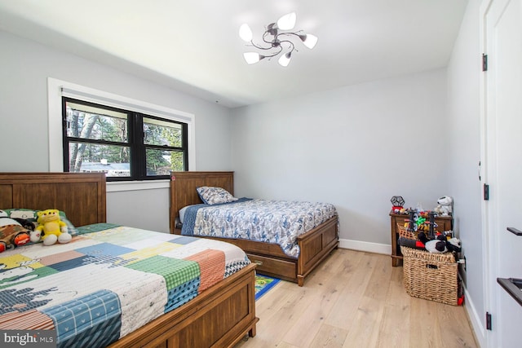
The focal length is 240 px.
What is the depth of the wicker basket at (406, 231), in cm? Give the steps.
Opposite edges: (397, 231), (417, 231)
Actual size ≈ 21.8 cm
Size in pixels = 417 - 397 = 20 px
Distance = focal length × actual size / size in pixels = 240 × 21.8 / 20 = 261.6 cm
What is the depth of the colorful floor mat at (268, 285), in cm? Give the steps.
Opposite edges: (258, 274), (258, 299)
Actual size ≈ 27.8 cm
Size in pixels = 299 - 274 = 25 px
Distance = focal length × actual size / size in pixels = 240 × 27.8 / 25 = 266.9 cm
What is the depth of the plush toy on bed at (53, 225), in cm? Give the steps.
Opposite edges: (31, 236), (72, 236)
Actual size ≈ 31.7 cm
Size in pixels = 72 - 31 = 41 px
Distance = focal length × actual size / size in pixels = 240 × 31.7 / 41 = 185.6 cm
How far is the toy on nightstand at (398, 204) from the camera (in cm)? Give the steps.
Opposite edges: (397, 195), (397, 212)
Actual size ≈ 23.4 cm
Size in pixels = 212 - 195 = 17 px
Distance = focal length × actual size / size in pixels = 240 × 23.4 / 17 = 330.4 cm
